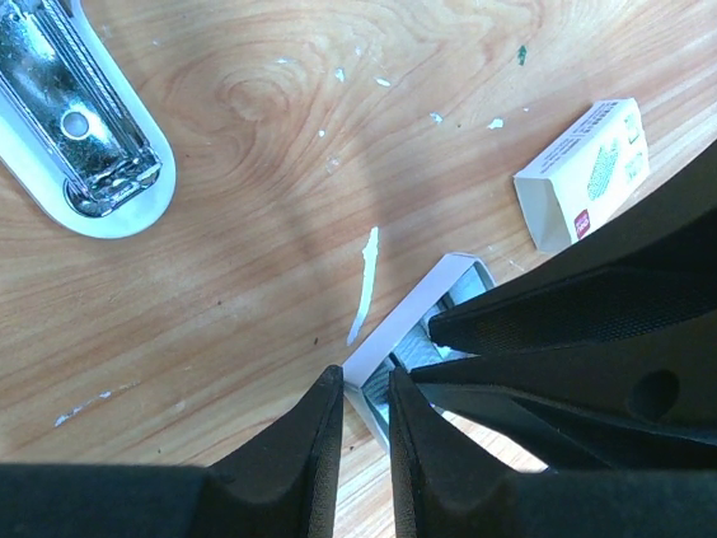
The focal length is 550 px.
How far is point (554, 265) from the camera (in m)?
0.121
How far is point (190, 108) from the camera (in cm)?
12.2
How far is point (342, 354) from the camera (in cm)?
15.7
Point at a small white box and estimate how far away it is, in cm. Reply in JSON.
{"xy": [579, 181], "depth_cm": 18.2}
